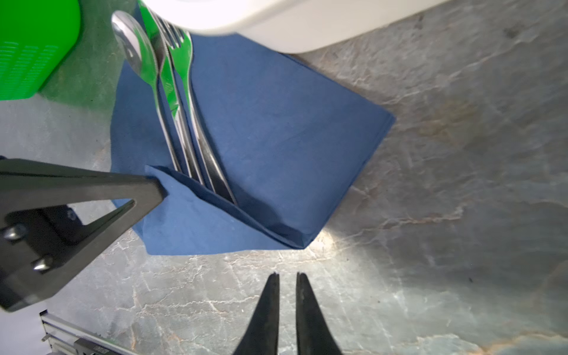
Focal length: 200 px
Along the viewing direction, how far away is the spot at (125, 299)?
about 10.0 inches
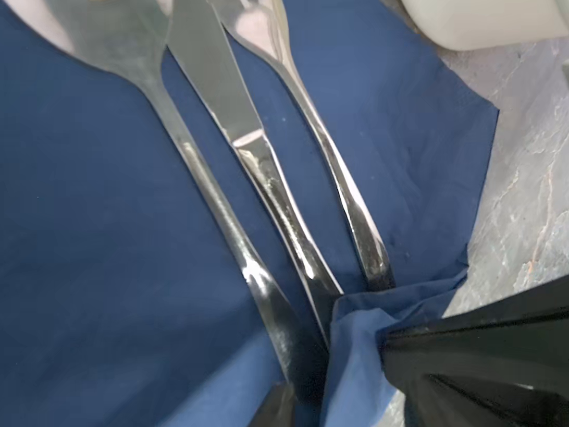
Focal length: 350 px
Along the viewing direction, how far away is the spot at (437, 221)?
about 6.4 inches
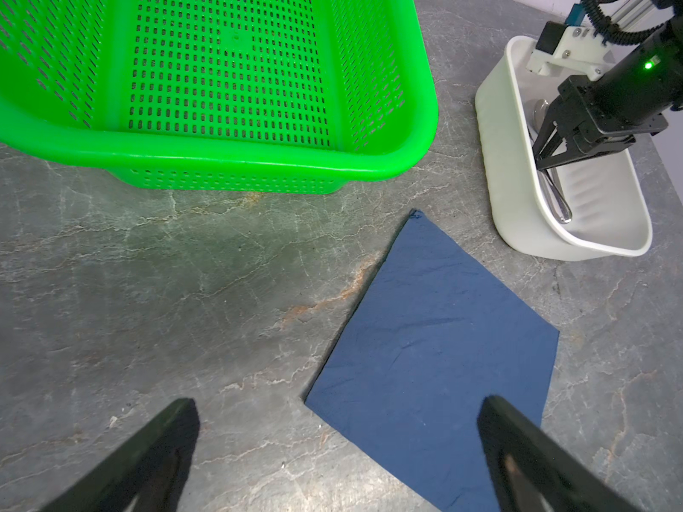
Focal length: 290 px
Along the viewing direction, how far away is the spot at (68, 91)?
about 7.1 inches
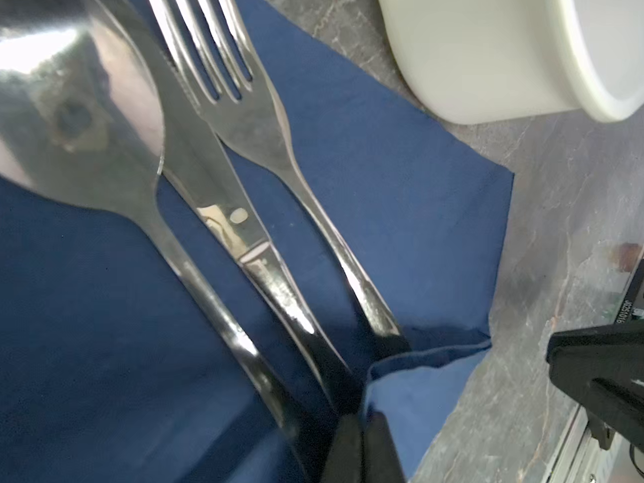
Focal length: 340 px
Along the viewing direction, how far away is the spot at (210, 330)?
about 3.8 inches
